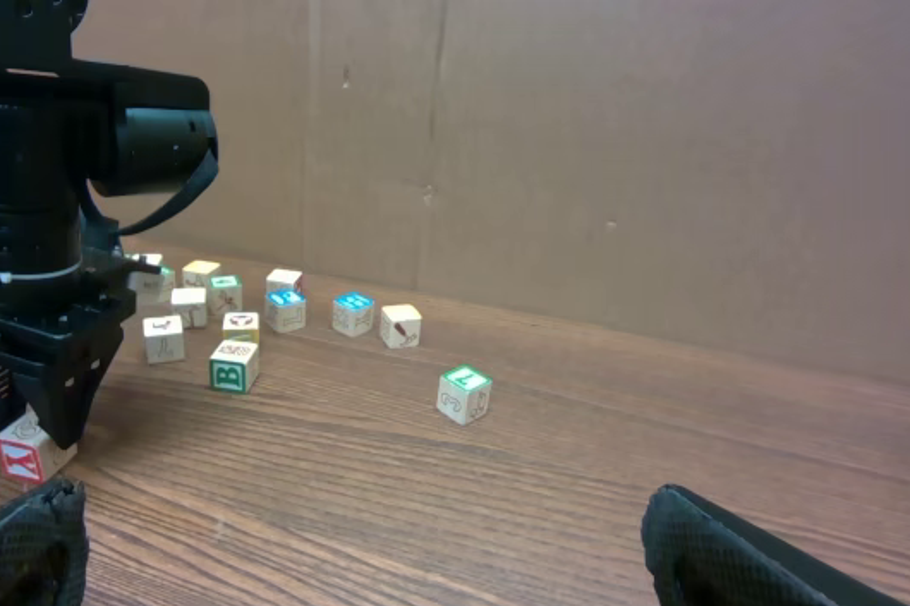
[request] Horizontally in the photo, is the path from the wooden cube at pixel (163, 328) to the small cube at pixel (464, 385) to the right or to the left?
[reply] right
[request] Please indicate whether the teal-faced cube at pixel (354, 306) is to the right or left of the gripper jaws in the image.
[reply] left
